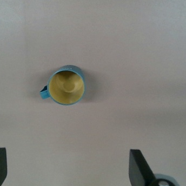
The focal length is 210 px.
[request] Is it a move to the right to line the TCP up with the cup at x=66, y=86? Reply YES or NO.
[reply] NO
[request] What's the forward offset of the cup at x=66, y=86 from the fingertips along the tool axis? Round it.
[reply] 16in
